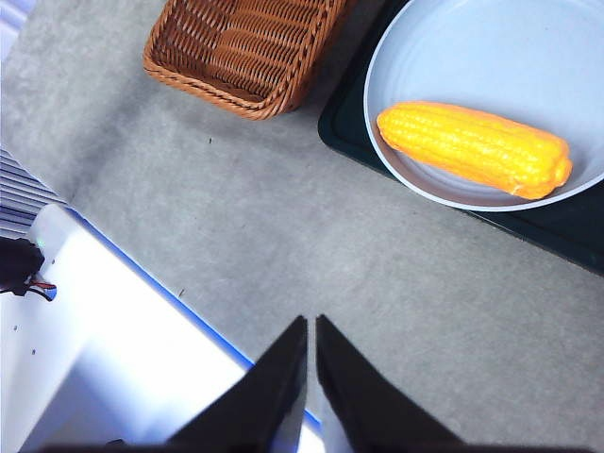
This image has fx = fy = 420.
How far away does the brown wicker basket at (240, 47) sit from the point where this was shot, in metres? 0.432 metres
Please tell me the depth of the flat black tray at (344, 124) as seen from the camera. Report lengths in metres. 0.372 metres
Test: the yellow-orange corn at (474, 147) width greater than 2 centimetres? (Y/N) Y
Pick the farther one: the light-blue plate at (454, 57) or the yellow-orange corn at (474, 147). the light-blue plate
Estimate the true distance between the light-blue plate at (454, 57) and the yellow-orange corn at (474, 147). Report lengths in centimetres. 10.5 centimetres
